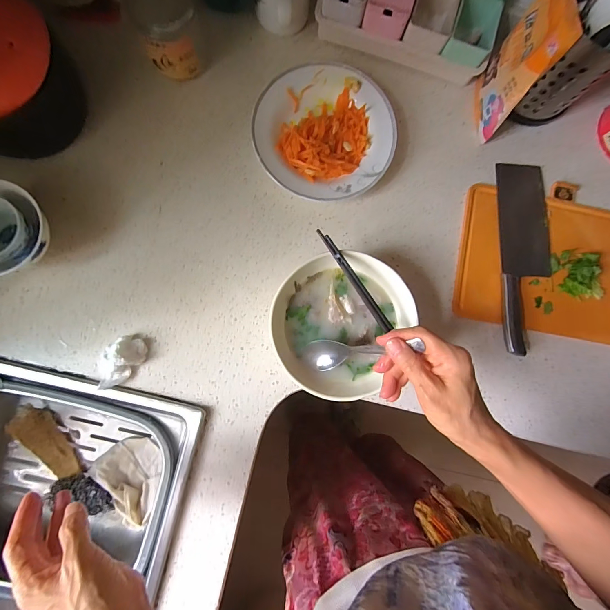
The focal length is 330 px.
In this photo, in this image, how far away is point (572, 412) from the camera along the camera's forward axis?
477 millimetres

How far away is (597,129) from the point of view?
1.689ft

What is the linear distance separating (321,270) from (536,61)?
343 mm

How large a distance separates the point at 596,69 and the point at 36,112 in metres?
0.725

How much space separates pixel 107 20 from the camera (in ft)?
1.506

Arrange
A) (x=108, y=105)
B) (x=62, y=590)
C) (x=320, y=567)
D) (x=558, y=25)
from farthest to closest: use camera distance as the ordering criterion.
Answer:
(x=108, y=105) > (x=320, y=567) > (x=558, y=25) > (x=62, y=590)

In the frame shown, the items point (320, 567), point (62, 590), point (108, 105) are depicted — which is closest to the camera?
point (62, 590)

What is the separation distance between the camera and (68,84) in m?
0.460

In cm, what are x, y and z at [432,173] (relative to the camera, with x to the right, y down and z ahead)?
(19.0, -19.7, 49.1)

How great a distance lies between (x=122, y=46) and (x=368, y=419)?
3.685 feet

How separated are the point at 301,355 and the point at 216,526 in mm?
253

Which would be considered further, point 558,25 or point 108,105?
point 108,105

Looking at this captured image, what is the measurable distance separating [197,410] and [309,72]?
0.490 metres

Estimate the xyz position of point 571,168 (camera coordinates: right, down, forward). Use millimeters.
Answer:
(413, -212, 509)

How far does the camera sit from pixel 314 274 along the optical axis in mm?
419

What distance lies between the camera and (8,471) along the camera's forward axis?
51.3 centimetres

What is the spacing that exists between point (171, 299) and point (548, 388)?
554mm

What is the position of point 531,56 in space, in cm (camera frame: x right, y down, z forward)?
(26.6, -29.1, 38.4)

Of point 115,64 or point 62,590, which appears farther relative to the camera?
point 115,64

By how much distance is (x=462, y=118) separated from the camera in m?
0.497

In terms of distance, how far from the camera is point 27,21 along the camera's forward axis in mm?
356

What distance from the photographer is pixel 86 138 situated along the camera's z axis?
0.455 meters

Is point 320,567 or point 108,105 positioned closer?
point 320,567
